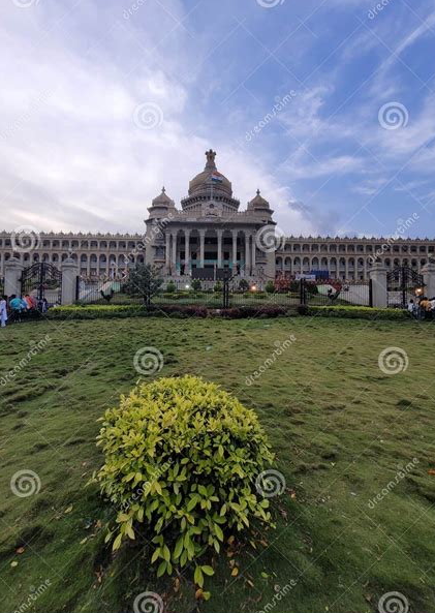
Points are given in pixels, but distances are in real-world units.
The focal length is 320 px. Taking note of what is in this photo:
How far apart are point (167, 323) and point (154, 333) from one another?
2.48m

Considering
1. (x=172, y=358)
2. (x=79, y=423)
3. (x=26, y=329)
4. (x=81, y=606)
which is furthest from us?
(x=26, y=329)

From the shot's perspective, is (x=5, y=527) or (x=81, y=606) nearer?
(x=81, y=606)

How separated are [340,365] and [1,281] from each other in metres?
29.3

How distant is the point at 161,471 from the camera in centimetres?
220

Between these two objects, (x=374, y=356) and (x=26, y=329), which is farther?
(x=26, y=329)

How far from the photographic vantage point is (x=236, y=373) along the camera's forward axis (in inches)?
263

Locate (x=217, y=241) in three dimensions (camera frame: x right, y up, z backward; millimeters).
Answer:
(-41, 11816, -58190)

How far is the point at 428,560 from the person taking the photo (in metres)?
2.46

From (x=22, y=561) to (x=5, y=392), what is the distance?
4.04 m

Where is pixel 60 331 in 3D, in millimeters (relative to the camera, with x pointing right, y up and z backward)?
(-5857, -917, -11796)

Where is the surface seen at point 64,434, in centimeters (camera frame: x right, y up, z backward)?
(-196, -163, -404)

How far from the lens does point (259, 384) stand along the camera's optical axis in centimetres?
601

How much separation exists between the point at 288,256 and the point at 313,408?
7509cm

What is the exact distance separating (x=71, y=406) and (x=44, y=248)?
81.3m

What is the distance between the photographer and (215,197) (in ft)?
201

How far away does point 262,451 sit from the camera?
2611mm

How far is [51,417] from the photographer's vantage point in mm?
4622

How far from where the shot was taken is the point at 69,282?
1874 centimetres

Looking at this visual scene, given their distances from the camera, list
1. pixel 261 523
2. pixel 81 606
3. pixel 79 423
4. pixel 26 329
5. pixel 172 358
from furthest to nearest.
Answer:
pixel 26 329 → pixel 172 358 → pixel 79 423 → pixel 261 523 → pixel 81 606

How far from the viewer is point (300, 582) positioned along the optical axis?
7.30 ft

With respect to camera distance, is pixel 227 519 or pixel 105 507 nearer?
pixel 227 519

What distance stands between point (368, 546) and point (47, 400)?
16.0 ft
